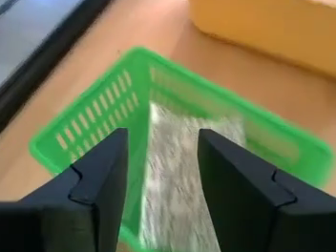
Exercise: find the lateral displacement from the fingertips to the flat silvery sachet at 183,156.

1 in to the right.

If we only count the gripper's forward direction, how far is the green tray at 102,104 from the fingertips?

Roughly 5 in.

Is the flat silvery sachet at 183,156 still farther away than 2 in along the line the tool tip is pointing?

Yes.

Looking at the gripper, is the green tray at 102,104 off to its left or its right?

Left.

